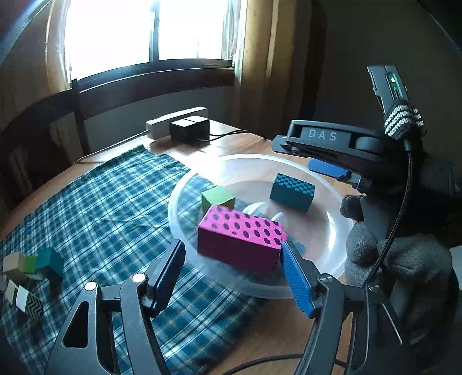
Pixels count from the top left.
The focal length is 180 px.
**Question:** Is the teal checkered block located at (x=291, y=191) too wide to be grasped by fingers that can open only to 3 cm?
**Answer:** Yes

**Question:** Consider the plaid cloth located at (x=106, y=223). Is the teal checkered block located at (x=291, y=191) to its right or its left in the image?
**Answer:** Right

